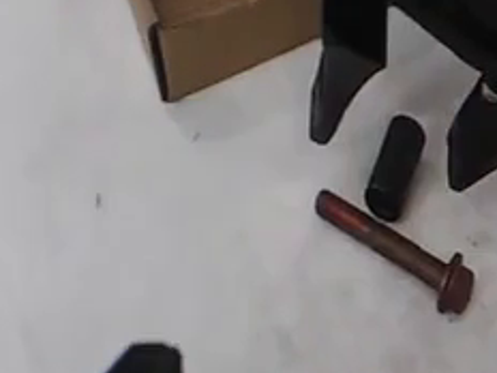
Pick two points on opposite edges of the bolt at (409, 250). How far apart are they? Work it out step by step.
True size ≈ 6.2 cm
Edges: (341, 197), (471, 299)
Size in the image = √((471 - 341)² + (299 - 197)²) = 165 px
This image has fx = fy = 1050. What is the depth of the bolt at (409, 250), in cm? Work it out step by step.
Depth = focal length × true size / size in the image = 1050 × 6.2 / 165 = 39.5 cm
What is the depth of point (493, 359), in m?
0.37
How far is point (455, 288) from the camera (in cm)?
37.3
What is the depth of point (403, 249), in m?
0.38
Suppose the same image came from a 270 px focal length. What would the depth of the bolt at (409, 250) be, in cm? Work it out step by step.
Depth = focal length × true size / size in the image = 270 × 6.2 / 165 = 10.1 cm
